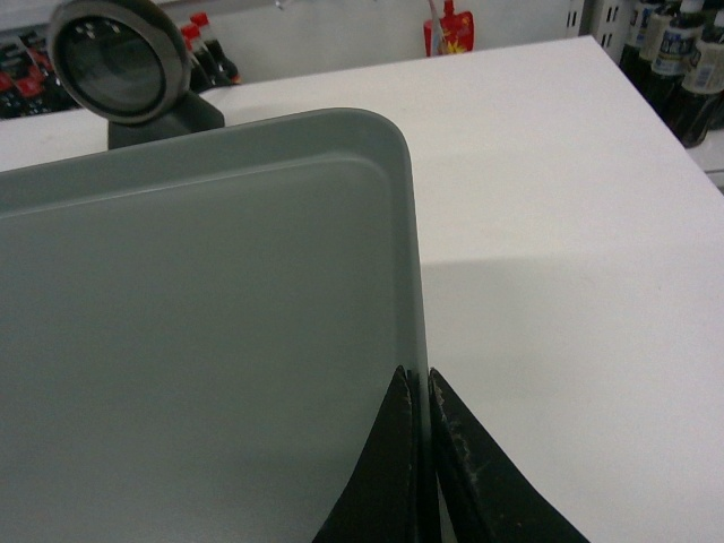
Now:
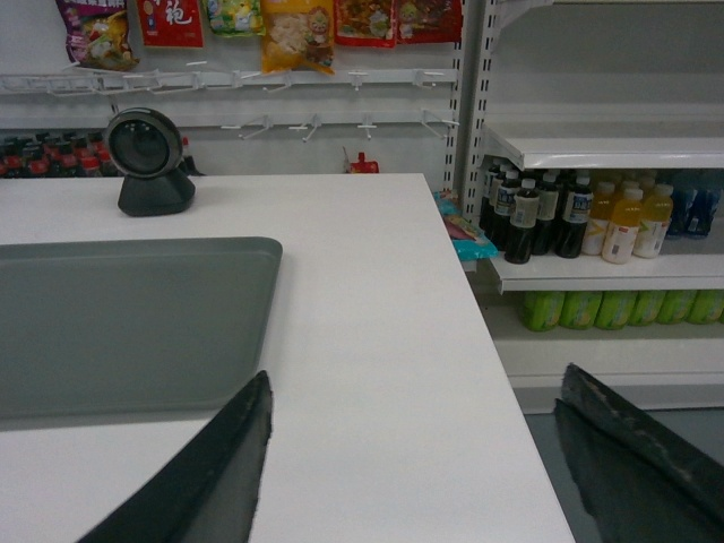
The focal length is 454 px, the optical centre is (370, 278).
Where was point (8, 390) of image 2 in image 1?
out of view
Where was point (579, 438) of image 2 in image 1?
on the gripper
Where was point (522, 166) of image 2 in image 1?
out of view
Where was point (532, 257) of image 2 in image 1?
[709, 134]
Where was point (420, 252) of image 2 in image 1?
[674, 237]
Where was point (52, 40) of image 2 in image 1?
out of view
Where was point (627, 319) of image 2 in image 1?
out of view
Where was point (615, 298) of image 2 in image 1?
out of view
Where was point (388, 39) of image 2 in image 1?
out of view
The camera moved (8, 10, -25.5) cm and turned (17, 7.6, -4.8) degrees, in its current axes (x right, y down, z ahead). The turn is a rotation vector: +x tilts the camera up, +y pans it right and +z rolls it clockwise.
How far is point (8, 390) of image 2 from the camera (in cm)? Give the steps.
In image 1: out of view, so can't triangulate
Depth ≈ 32.8 cm
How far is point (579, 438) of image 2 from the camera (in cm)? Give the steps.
In image 1: it moves with the camera, so can't triangulate
Depth ≈ 8.9 cm
